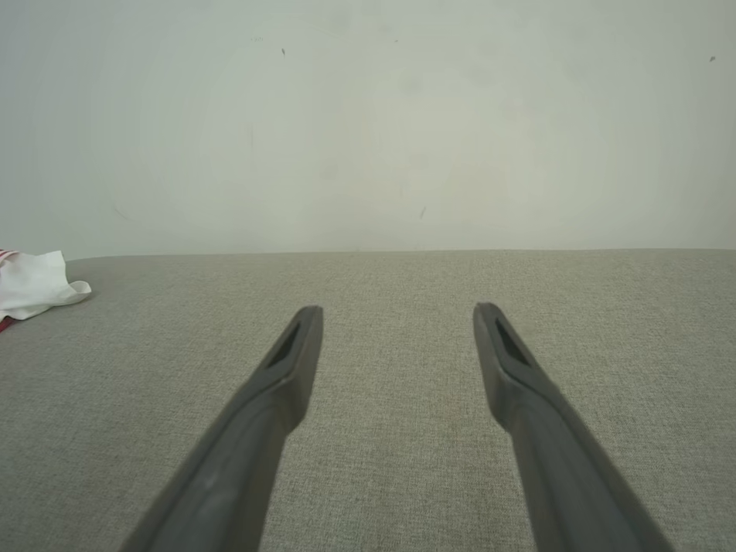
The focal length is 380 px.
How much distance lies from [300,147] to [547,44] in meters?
0.361

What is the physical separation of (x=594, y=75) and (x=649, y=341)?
359 mm

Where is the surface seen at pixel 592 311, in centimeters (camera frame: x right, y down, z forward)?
(18.6, 2.9, 29.6)

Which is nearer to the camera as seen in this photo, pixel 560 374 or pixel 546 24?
pixel 560 374

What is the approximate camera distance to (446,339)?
0.948 feet

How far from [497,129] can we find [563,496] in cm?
52.1

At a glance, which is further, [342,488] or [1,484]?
[1,484]

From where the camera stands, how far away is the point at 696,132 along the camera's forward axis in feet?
1.434

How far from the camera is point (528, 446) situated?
0.069 m

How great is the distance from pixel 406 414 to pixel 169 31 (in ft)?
1.995

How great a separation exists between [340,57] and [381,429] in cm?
47.5

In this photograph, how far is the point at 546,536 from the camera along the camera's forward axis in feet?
0.193

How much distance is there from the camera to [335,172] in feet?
1.920

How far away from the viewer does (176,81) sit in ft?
1.899

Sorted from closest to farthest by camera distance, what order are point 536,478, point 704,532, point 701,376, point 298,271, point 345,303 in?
point 536,478 < point 704,532 < point 701,376 < point 345,303 < point 298,271

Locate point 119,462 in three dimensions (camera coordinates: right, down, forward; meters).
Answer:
(-0.151, 0.114, 0.244)

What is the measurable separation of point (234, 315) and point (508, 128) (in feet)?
1.353

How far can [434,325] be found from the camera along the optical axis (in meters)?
0.305

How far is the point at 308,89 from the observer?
0.538 meters

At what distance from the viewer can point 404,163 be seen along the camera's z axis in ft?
1.816

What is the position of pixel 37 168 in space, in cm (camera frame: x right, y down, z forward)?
(-58.3, -19.1, 71.4)

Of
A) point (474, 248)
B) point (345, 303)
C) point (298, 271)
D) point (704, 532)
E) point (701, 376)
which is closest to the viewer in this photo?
point (704, 532)

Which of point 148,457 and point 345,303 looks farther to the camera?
point 345,303
